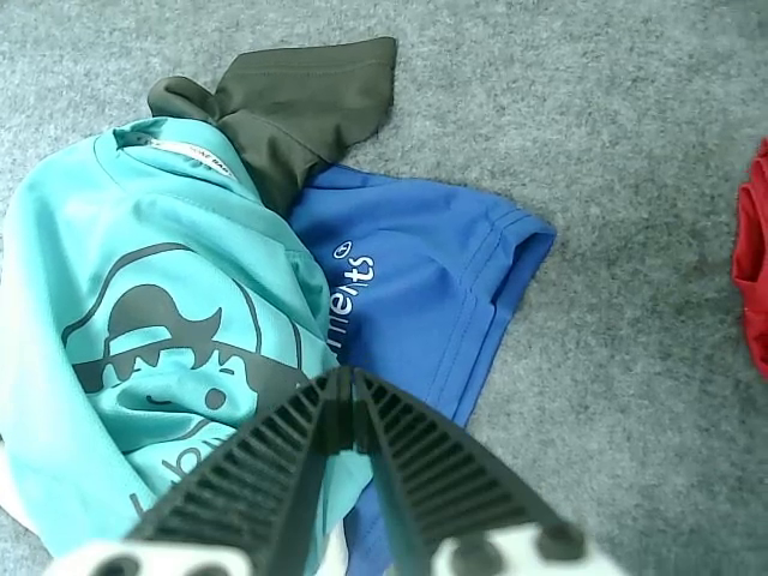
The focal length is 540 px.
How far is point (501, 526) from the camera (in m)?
0.080
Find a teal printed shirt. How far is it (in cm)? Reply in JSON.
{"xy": [144, 312], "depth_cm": 26.2}
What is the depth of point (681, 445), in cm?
25.9
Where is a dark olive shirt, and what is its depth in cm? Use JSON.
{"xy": [307, 95], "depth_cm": 32.7}
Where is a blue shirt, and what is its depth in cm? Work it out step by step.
Pixel: (419, 289)
Edge pixels: (291, 219), (508, 323)
Apparent size = √((508 − 291)² + (323 − 219)²) = 241 px
True size ≈ 13.6 cm
Distance = focal length × true size / apparent size = 540 × 13.6 / 241 = 30.5 cm
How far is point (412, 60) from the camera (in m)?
0.323
